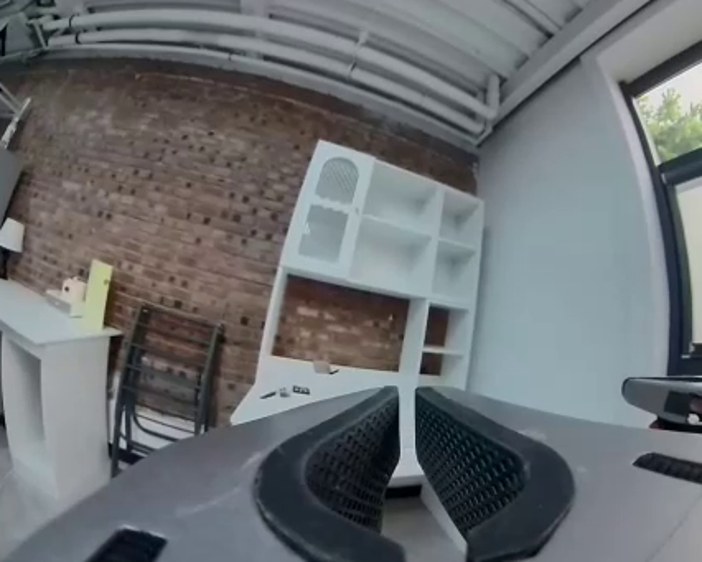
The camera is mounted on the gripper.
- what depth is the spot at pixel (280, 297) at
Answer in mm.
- 1228 mm.
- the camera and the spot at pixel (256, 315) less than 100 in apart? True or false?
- True.
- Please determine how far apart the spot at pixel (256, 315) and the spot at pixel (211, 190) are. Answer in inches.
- 29.9 in.
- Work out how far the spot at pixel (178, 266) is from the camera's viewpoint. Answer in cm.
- 129.6 cm.
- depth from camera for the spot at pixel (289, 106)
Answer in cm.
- 150.3 cm.
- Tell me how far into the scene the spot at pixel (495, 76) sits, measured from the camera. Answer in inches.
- 51.4 in.
